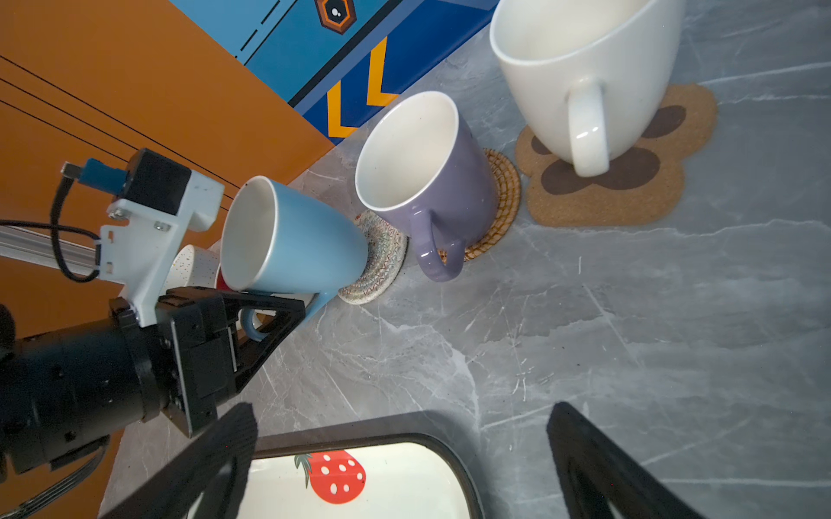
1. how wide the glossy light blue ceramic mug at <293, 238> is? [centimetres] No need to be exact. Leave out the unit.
8
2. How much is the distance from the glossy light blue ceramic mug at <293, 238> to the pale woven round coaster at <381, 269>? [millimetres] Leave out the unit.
102
